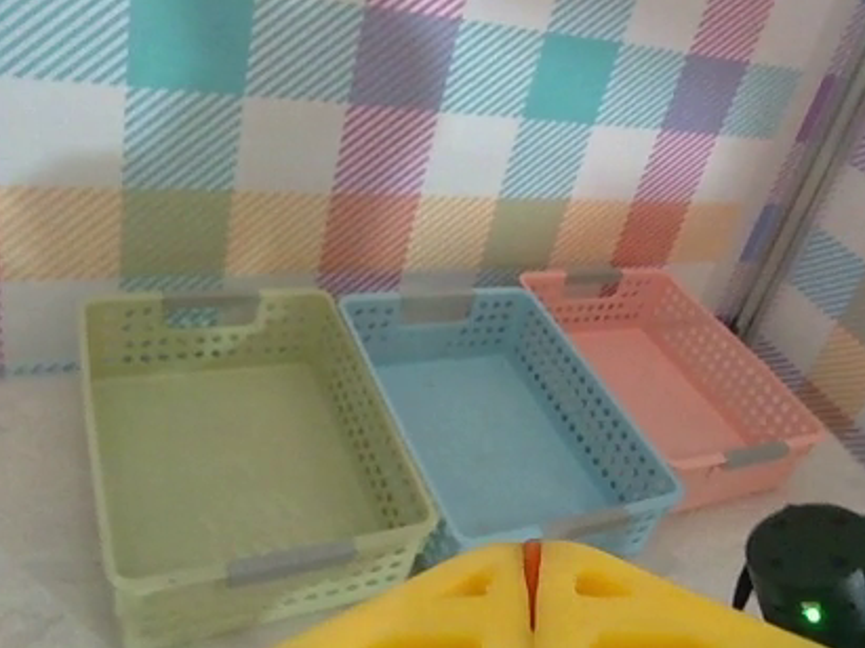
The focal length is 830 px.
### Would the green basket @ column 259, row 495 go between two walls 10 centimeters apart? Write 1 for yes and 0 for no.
0

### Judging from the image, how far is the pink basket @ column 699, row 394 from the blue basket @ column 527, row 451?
25.4 centimeters.

